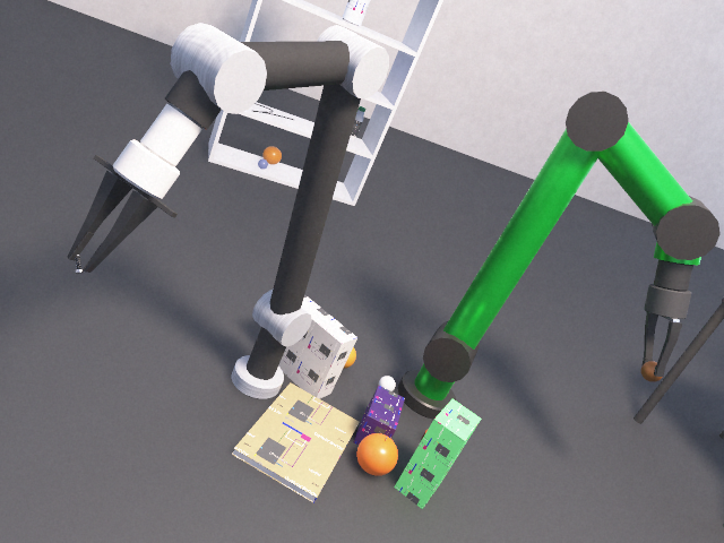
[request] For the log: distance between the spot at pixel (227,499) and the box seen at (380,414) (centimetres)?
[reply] 35.3
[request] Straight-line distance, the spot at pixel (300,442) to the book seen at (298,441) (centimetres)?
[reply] 0.5
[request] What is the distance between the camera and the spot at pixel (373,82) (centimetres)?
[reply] 91.4
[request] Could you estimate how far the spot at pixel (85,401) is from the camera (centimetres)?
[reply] 104.0
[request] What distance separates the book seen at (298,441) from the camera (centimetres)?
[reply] 114.0
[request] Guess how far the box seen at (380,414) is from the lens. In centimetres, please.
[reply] 120.9
